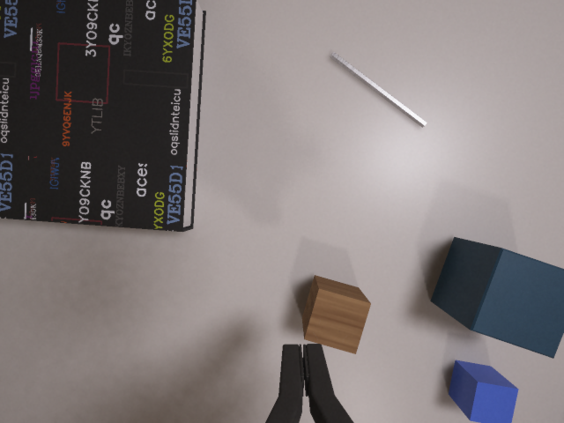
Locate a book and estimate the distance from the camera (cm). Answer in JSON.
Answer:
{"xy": [100, 111], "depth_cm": 20.1}

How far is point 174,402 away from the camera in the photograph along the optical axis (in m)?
0.232

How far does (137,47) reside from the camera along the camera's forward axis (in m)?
0.198

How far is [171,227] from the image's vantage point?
0.203 m

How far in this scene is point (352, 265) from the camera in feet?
0.735

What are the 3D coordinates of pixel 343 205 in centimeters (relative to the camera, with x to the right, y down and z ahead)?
(4.6, -0.4, 22.2)

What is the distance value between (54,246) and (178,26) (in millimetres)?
185

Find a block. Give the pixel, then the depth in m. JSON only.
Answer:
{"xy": [503, 295], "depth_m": 0.171}

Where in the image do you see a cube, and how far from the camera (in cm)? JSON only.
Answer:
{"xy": [335, 315], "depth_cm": 19.1}

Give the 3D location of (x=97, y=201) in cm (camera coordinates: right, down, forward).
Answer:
(-12.6, -0.7, 20.3)

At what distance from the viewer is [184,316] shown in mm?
229

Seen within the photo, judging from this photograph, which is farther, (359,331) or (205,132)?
(205,132)

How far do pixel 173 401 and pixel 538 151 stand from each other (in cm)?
33.2

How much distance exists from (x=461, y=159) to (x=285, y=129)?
130 millimetres

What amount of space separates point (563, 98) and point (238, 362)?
0.308m

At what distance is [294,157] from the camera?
0.222 m

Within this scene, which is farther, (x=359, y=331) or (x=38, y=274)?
(x=38, y=274)

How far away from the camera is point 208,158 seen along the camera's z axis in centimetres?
22.3

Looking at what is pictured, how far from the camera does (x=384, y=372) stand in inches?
8.93
